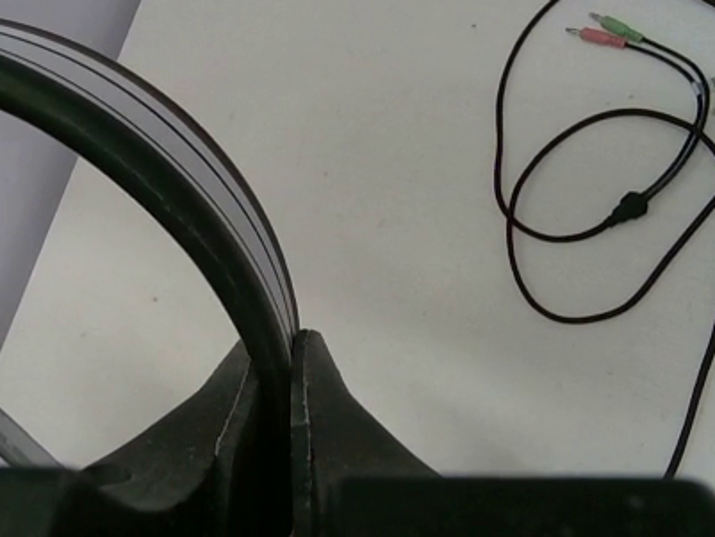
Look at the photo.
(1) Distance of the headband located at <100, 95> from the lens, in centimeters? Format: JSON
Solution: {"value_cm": 10.5}
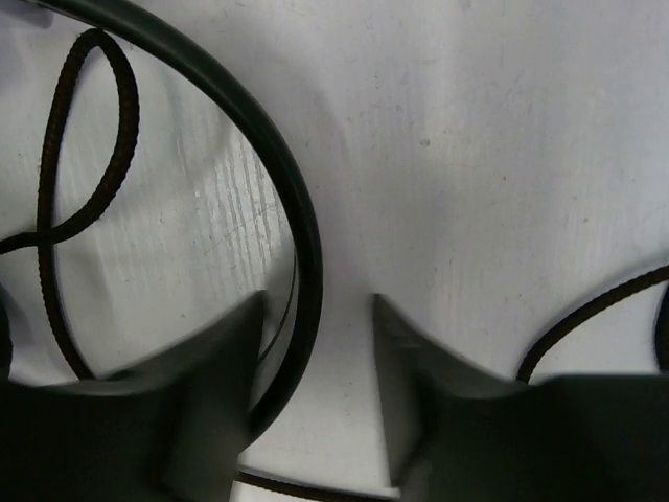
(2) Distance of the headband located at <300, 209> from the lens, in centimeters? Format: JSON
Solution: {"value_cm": 11.5}
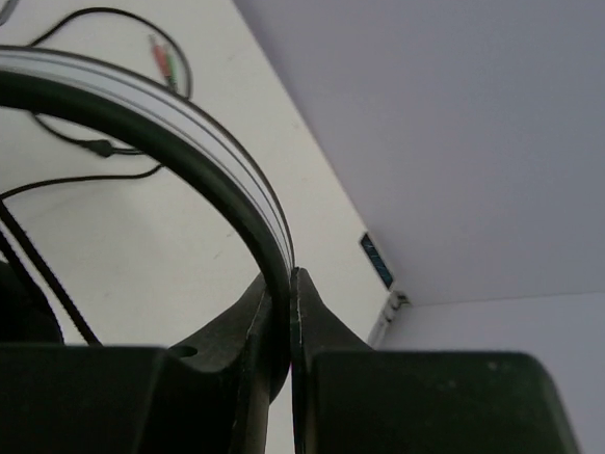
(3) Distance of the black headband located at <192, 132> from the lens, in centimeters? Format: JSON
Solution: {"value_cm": 10.8}
